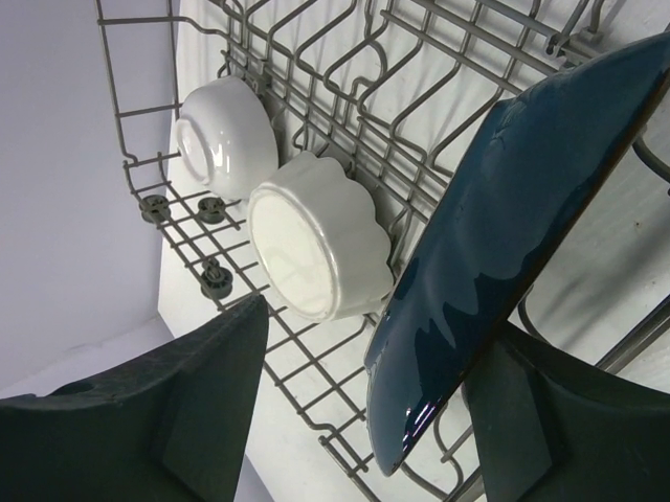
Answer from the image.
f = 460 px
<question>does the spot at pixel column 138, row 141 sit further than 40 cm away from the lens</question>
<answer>yes</answer>
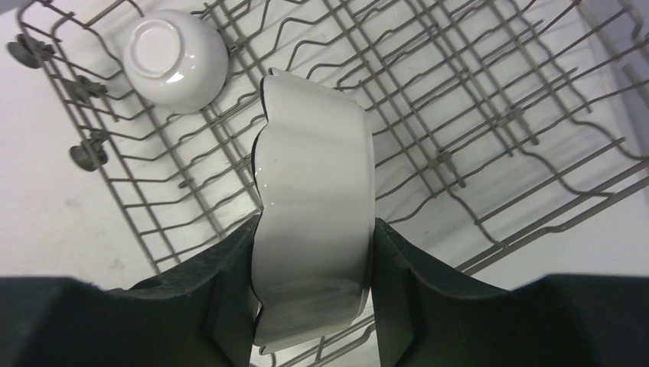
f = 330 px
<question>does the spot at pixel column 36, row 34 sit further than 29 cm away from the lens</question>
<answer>yes</answer>
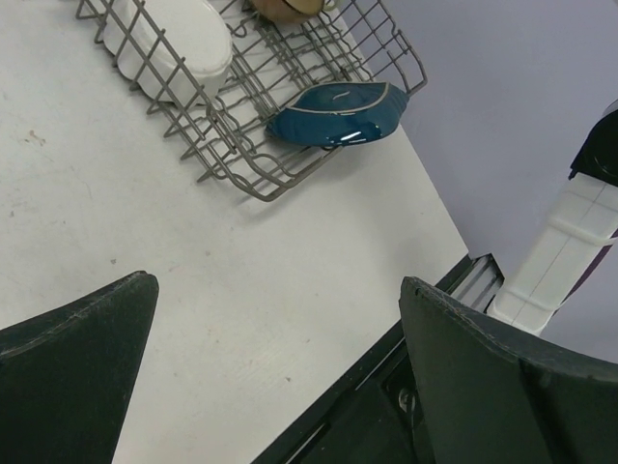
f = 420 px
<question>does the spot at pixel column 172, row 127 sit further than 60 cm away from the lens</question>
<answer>no</answer>
